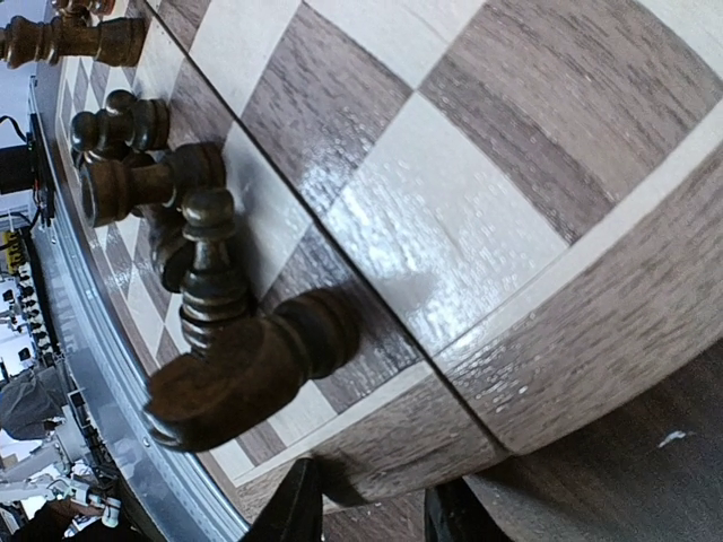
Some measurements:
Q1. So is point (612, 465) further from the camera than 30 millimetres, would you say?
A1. yes

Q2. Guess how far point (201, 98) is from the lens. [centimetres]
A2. 8.0 centimetres

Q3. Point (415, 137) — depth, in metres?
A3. 0.051 metres

